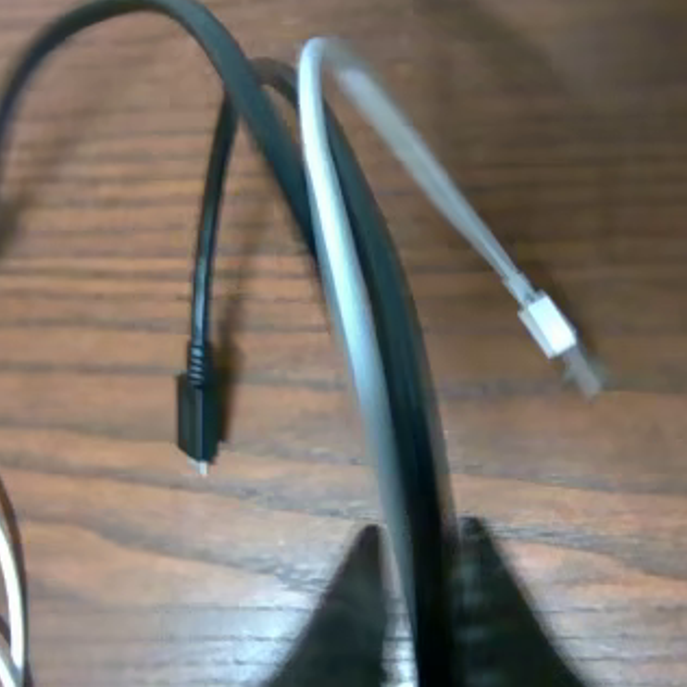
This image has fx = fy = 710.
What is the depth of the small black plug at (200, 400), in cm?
18.6
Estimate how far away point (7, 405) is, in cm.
19.1
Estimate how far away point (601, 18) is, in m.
0.179
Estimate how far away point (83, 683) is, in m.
0.185
